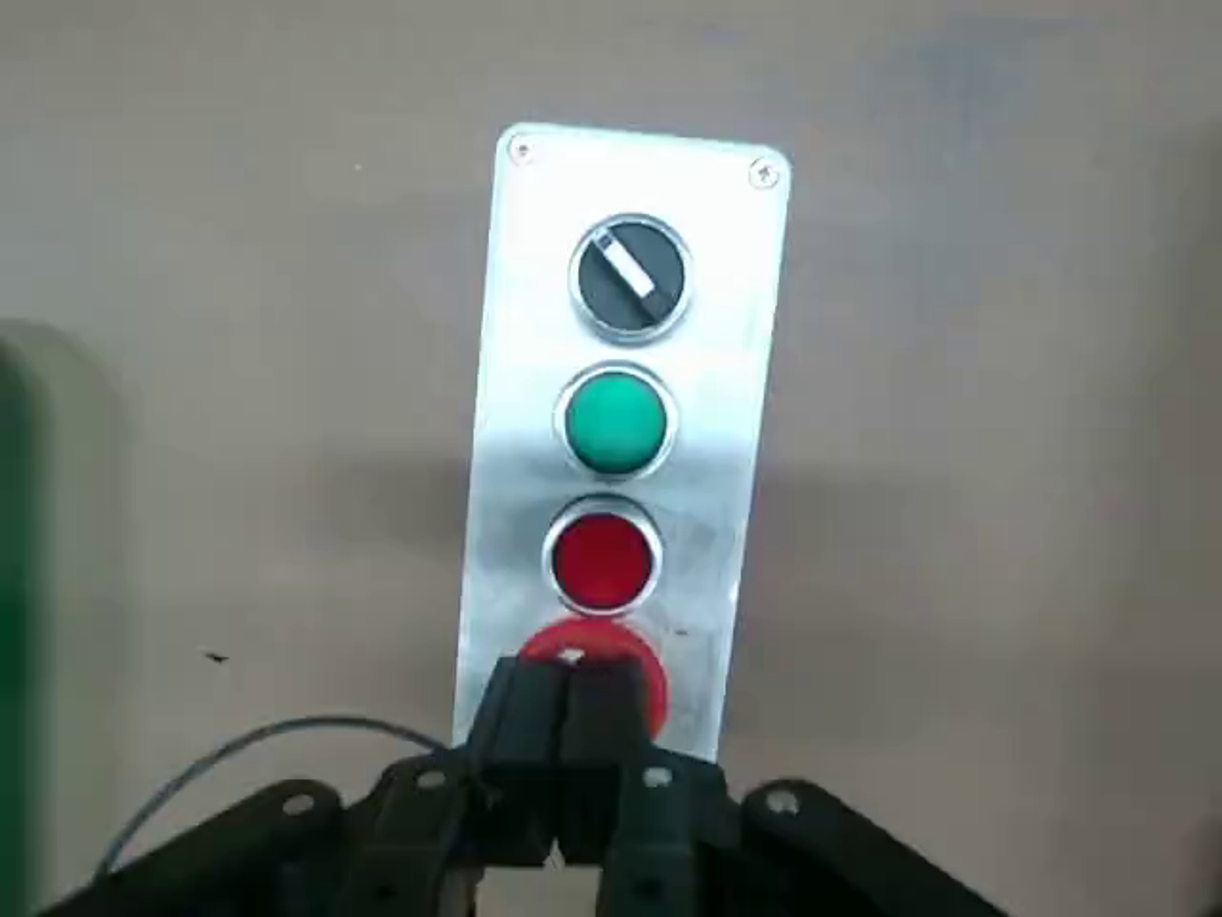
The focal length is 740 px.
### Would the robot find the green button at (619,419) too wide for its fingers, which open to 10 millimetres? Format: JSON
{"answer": true}

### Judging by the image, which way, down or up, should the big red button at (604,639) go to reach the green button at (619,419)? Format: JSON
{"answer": "up"}

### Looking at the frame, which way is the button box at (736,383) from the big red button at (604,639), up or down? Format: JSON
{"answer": "up"}

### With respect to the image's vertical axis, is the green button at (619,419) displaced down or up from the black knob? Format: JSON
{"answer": "down"}

